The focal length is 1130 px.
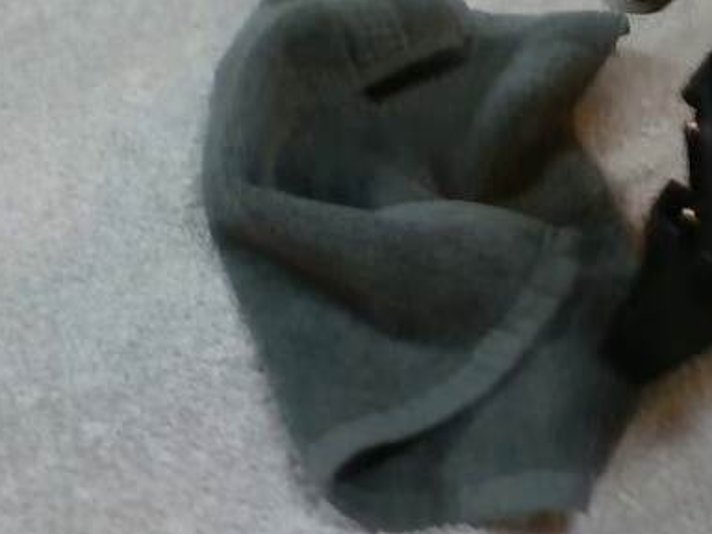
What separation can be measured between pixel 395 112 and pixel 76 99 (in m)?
0.115

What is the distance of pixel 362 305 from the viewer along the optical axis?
36.6 centimetres

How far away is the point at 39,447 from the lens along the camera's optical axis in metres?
0.341

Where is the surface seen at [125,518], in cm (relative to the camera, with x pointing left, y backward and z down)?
(6.5, -33.1, 7.1)

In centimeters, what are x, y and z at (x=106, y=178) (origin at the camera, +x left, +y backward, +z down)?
(8.6, -39.6, -3.1)

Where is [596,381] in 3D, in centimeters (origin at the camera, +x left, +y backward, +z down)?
(-7.7, -35.8, 3.6)

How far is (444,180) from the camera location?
0.402 m

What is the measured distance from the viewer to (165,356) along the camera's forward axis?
14.17 inches

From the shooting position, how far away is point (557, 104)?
415 millimetres

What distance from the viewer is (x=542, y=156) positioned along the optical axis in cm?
41.2

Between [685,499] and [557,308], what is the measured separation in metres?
0.072

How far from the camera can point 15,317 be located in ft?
1.193

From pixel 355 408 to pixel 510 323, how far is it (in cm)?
5.9

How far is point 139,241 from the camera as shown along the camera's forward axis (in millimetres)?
384

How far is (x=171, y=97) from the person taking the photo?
41.8 centimetres

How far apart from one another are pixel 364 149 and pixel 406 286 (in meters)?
0.064

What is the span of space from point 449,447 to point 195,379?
0.082 metres
